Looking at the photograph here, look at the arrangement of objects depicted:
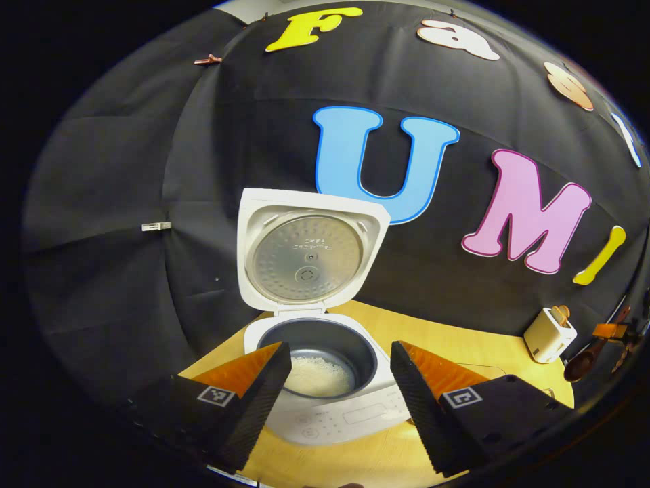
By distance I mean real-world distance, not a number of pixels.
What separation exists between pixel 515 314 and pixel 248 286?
755 mm

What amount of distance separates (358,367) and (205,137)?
0.81 m

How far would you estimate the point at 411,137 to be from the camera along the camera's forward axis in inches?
15.40

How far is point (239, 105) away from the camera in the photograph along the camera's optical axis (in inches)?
19.08

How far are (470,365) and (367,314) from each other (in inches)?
15.04

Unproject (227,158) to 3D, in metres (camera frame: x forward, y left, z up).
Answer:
(0.577, 0.307, 0.300)

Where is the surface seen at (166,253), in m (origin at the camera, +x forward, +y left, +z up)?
(0.575, 0.524, -0.031)

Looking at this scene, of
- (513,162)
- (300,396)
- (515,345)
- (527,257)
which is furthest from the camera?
(515,345)

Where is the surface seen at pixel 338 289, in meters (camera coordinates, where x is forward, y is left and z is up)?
(0.408, -0.025, -0.098)

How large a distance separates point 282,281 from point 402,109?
0.47 meters

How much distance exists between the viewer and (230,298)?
74.8cm

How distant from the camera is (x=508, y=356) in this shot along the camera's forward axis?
0.41 meters

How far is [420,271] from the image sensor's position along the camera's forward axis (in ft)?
1.77

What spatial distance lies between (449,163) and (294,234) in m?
0.37

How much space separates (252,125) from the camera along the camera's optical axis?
1.658ft

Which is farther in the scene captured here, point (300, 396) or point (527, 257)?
point (527, 257)

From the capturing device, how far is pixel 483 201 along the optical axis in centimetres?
38.5

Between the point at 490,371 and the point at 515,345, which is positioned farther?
the point at 515,345

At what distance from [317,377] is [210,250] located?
0.56 m

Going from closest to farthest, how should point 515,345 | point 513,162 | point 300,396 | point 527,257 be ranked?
point 300,396, point 513,162, point 527,257, point 515,345

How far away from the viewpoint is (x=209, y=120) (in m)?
0.52

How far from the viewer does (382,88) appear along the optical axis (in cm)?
35.8

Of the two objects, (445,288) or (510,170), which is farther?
(445,288)
